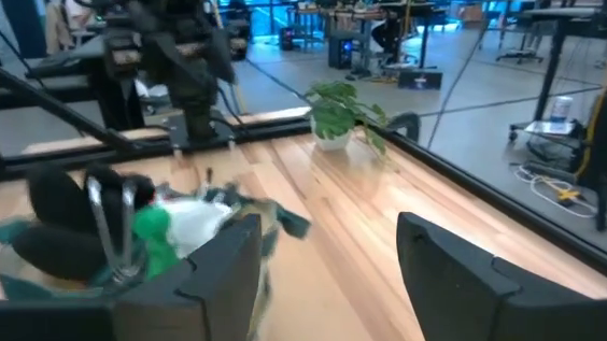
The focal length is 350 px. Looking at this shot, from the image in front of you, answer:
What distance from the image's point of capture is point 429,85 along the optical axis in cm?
421.2

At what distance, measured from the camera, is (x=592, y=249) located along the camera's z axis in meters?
0.400

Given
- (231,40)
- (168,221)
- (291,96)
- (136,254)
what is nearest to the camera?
(168,221)

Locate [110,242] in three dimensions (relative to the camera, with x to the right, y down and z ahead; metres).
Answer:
(-0.121, 0.045, 0.216)

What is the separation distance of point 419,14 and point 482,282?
191.83 inches

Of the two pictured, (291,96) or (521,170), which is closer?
(521,170)

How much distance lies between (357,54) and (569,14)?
3.096 metres

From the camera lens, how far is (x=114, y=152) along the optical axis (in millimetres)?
658

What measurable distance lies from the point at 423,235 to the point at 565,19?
3008mm

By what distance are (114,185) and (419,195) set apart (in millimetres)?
426

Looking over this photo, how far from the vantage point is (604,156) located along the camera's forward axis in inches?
78.40

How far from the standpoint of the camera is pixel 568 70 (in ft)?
13.942

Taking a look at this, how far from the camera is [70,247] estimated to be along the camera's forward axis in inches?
8.76

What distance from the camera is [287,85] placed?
4300 mm

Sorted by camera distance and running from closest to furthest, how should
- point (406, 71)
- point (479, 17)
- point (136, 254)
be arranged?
1. point (136, 254)
2. point (406, 71)
3. point (479, 17)

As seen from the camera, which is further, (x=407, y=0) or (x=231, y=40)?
(x=407, y=0)

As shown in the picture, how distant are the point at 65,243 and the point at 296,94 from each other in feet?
12.265

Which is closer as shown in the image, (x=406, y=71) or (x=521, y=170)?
(x=521, y=170)

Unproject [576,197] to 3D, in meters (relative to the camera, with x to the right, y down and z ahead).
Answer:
(1.571, 0.155, 2.024)

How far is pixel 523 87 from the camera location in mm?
4203

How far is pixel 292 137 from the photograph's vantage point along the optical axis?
2.487ft

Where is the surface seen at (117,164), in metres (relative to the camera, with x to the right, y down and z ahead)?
(-0.348, -0.012, 0.648)

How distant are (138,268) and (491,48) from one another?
6.708 m
